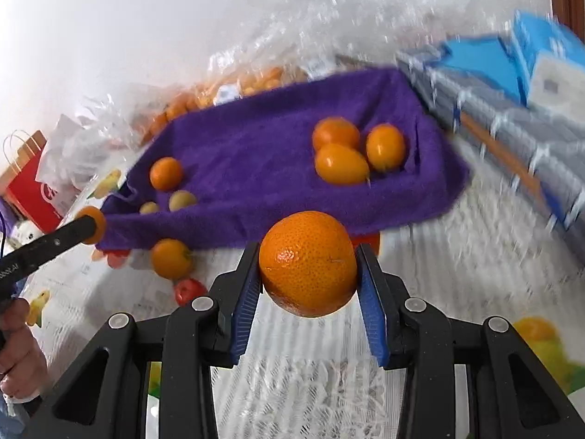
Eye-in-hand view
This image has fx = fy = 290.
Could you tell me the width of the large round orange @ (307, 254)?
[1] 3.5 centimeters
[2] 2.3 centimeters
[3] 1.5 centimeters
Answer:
1
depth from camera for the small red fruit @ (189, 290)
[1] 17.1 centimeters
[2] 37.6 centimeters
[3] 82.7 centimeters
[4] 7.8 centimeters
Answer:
1
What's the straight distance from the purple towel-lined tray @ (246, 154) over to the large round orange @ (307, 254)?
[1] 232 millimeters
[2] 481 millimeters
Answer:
1
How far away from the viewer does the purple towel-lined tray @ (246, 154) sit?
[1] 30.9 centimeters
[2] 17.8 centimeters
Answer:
1
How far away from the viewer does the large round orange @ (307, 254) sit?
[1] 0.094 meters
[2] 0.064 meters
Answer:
1
